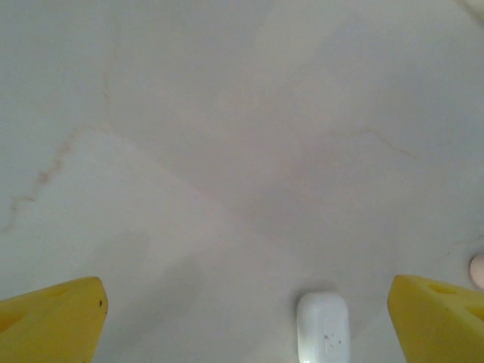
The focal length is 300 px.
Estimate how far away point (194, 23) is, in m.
0.267
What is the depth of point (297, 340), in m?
0.239
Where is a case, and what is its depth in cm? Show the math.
Pixel: (323, 327)
Edges: (296, 327), (349, 327)
Apparent size = 349 - 296 = 53 px
True size ≈ 4.5 cm
Depth = focal length * true size / apparent size = 300 * 4.5 / 53 = 25.5 cm
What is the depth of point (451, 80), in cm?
39.4
